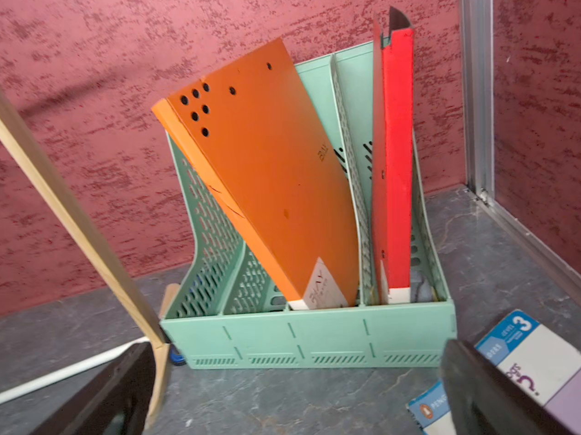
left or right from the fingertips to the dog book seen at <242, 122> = left
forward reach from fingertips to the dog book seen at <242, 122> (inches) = 9.5
